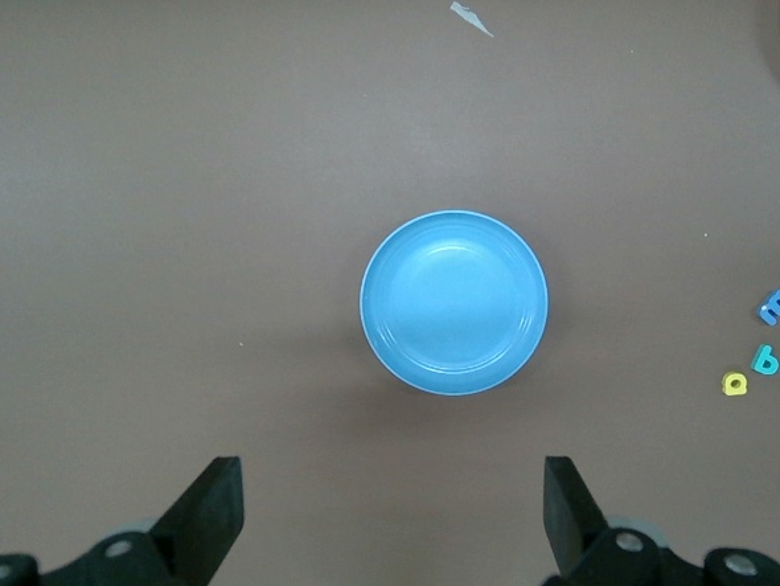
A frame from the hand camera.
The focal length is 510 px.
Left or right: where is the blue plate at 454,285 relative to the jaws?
Right.
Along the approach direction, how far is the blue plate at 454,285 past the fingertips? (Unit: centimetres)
39.8 cm.
